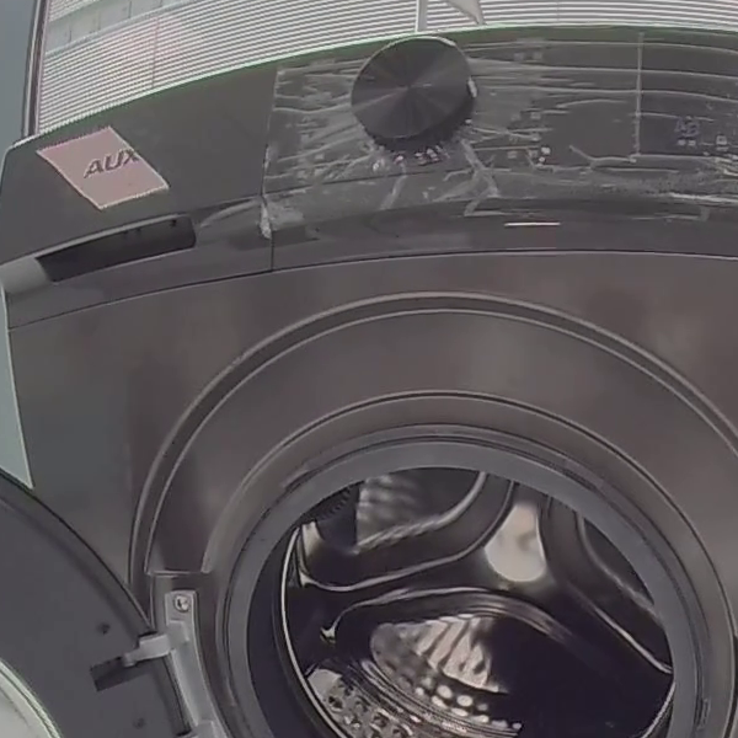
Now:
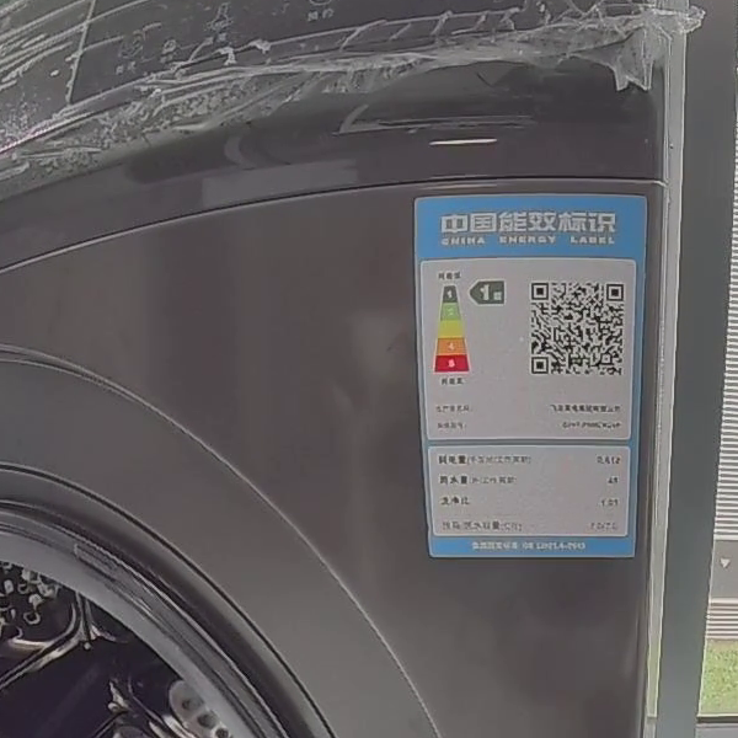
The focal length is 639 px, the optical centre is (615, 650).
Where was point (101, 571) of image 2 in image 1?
[581, 481]
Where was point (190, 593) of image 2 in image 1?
[648, 505]
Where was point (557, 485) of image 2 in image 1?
out of view
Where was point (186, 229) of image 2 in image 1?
[716, 263]
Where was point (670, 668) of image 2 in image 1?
out of view
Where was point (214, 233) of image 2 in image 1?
[737, 270]
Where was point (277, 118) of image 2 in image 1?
out of view
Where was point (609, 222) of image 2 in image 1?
out of view
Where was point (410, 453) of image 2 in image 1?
out of view
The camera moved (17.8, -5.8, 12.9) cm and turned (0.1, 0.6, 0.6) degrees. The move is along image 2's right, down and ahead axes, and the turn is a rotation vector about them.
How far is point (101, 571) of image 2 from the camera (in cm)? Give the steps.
In image 1: (581, 481)
Lens distortion: too large to triangulate
Estimated depth ≈ 20.8 cm
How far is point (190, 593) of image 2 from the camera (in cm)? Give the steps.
In image 1: (648, 505)
Lens distortion: too large to triangulate
Estimated depth ≈ 22.0 cm
